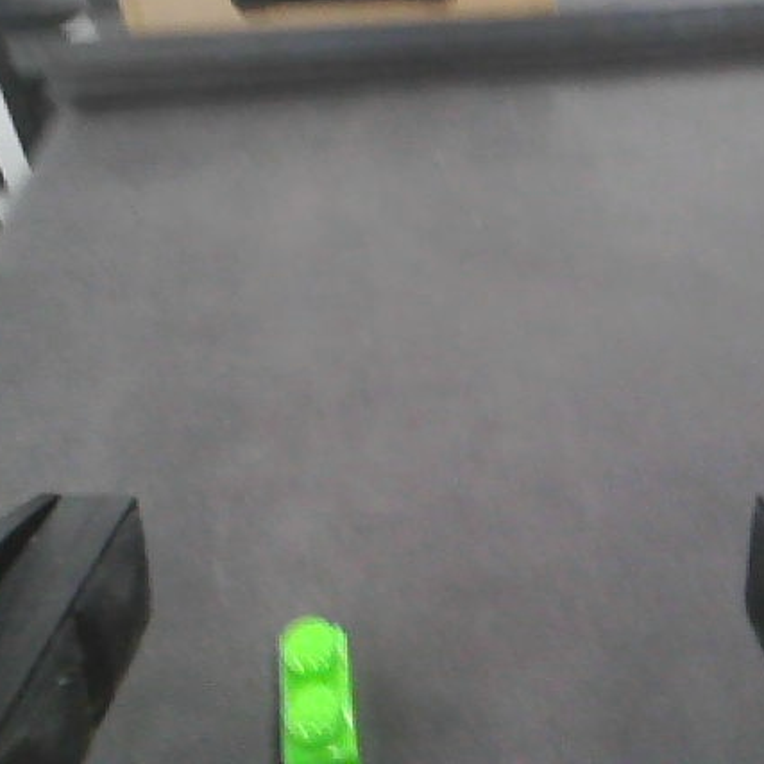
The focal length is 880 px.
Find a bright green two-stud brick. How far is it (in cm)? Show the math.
Location: (319, 716)
Endpoints: (278, 689), (355, 689)
Apparent size = 355 - 278 = 77 px
Physical size ≈ 3.6 cm
Depth = focal length * physical size / apparent size = 880 * 3.6 / 77 = 41.1 cm
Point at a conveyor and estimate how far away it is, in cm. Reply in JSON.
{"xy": [478, 301], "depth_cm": 70.0}
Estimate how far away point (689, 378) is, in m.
0.625
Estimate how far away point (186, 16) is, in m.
1.002
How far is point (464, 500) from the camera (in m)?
0.544
